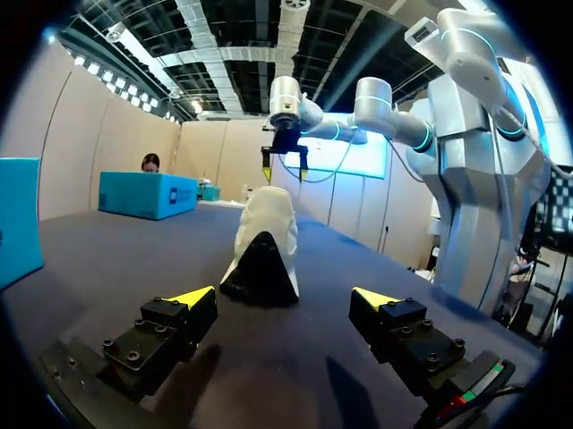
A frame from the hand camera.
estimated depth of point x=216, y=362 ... 99 mm
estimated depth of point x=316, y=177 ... 2132 mm
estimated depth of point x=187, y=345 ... 62 mm
